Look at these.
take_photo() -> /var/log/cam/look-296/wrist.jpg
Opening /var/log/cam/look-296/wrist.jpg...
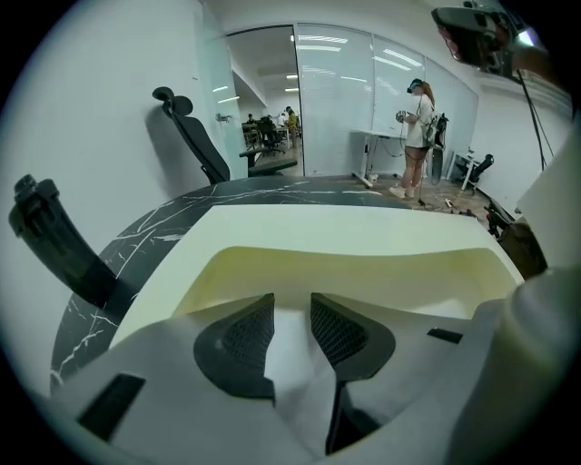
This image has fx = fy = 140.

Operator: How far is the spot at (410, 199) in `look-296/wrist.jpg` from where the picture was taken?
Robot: It's roughly 1493 mm from the lens.
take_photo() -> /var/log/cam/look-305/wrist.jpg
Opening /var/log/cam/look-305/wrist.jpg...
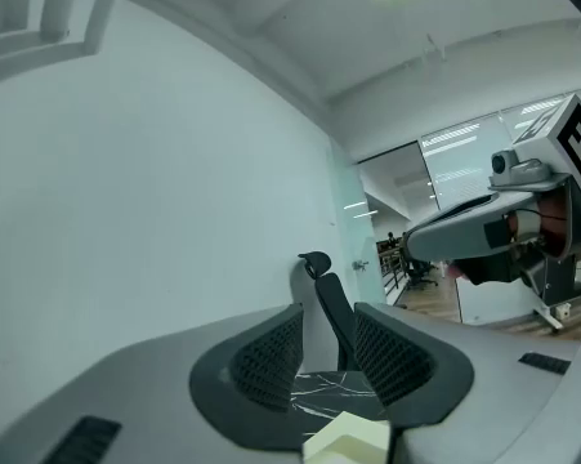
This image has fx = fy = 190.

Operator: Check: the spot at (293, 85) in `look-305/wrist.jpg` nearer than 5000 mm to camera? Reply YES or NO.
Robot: YES
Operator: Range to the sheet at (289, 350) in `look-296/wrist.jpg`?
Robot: Around 91 mm.
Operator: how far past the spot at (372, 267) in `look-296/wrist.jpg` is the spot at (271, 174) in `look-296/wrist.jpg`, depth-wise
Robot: Approximately 592 mm.
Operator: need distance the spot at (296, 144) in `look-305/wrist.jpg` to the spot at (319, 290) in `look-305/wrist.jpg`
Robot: 1185 mm
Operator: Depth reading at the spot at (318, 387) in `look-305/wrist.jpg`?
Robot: Its depth is about 572 mm.
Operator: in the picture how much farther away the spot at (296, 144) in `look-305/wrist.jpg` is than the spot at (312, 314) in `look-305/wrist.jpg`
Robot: Looks like 258 mm.
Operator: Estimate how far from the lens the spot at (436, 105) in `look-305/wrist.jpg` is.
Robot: Depth: 1605 mm.
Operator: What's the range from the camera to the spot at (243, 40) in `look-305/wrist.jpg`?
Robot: The depth is 1359 mm.
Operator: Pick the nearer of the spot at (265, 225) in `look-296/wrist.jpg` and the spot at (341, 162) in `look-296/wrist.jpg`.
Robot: The spot at (265, 225) in `look-296/wrist.jpg` is nearer.
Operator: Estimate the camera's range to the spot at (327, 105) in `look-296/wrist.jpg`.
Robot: The camera is 1457 mm from the spot at (327, 105) in `look-296/wrist.jpg`.
